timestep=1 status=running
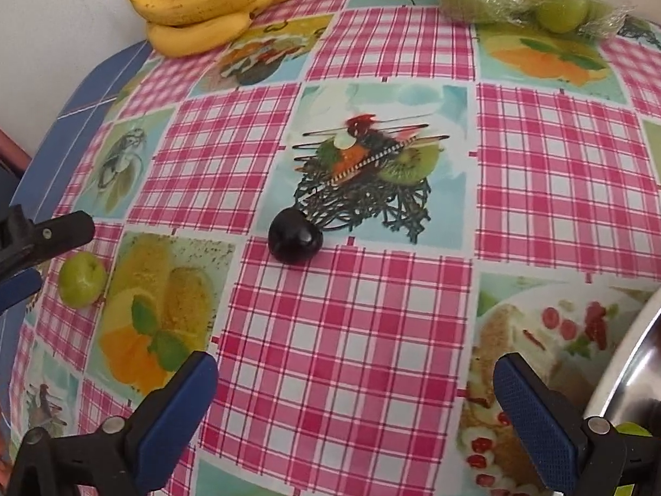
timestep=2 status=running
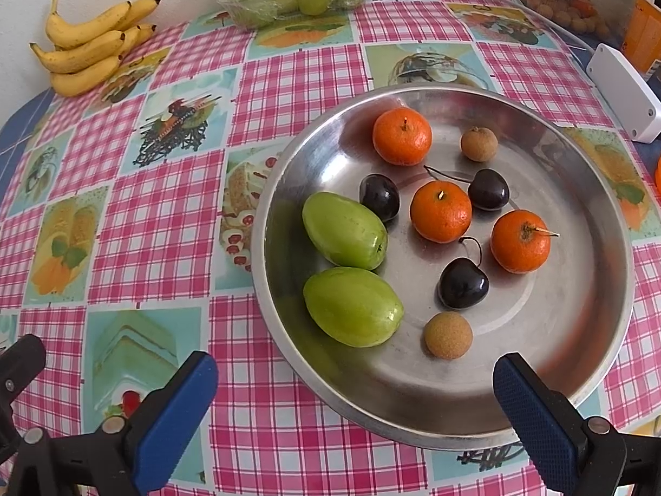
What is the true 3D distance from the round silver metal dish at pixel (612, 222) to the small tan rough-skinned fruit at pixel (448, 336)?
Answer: 14 cm
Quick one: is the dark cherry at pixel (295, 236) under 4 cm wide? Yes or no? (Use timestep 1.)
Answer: yes
